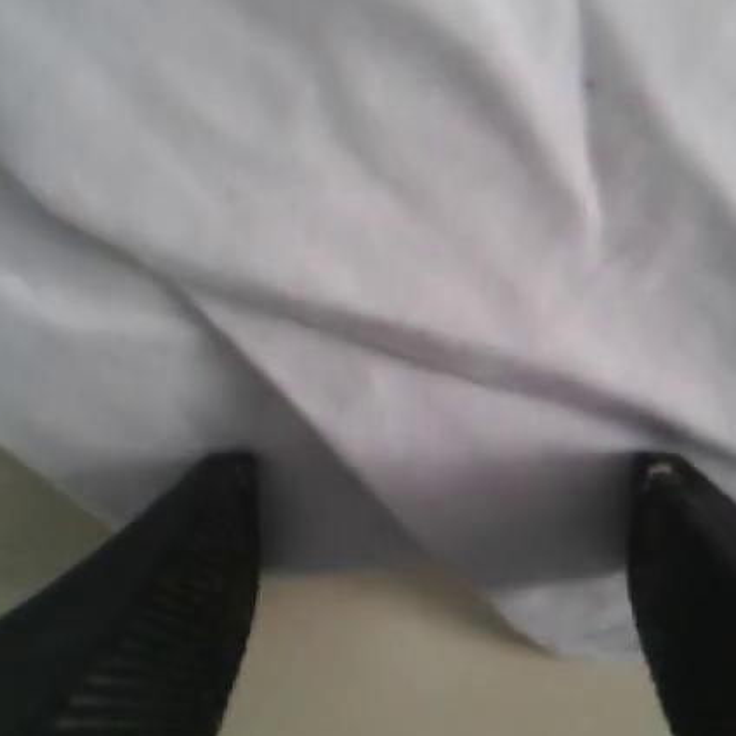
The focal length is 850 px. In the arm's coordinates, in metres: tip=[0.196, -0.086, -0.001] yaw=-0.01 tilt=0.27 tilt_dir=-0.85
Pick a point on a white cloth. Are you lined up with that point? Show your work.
White cloth: pixel (497, 224)
Going straight down, the gripper lands at: (444, 485)
Gap right in the picture: about 0.008 m
Gap up in the picture: about 0.039 m
Picture right, in the arm's axes = (cos(yaw), sin(yaw)) = (cos(-0.01), sin(-0.01)) = (1.000, -0.010)
Picture up, in the arm's axes = (-sin(yaw), cos(yaw)) = (0.010, 1.000)
Move = gap right * picture right + gap up * picture up = 0.008 * (1.000, -0.010) + 0.039 * (0.010, 1.000) = (0.008, 0.039) m
Target = tip + move = (0.196, -0.086) + (0.008, 0.039) = (0.204, -0.047) m
Length of the move = sqrt(0.008^2 + 0.039^2) = 0.040 m
Lined up (within 0.02 m)? 0.040 >= 0.02, so no
